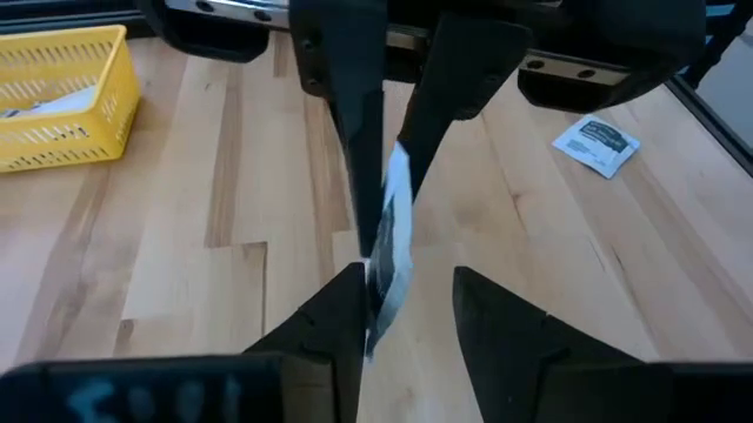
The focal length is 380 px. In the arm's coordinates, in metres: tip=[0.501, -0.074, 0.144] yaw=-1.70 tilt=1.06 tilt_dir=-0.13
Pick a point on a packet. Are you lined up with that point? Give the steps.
Packet: at (388, 240)
Going straight down, the gripper lands at: (402, 400)
Gap right in the picture ≈ -0.007 m
Gap up in the picture ≈ 0.007 m
Picture right, in the arm's axes = (cos(yaw), sin(yaw)) = (cos(-1.70), sin(-1.70)) = (-0.129, -0.992)
Picture up, in the arm's axes = (-sin(yaw), cos(yaw)) = (0.992, -0.129)
Move = gap right × picture right + gap up × picture up = -0.007 × (-0.129, -0.992) + 0.007 × (0.992, -0.129) = (0.008, 0.006) m
Target = tip + move = (0.501, -0.074) + (0.008, 0.006) = (0.509, -0.068) m
Length of the move = √(0.008² + 0.006²) = 0.010 m
Lined up (within 0.02 m)? 0.010 < 0.02, so yes
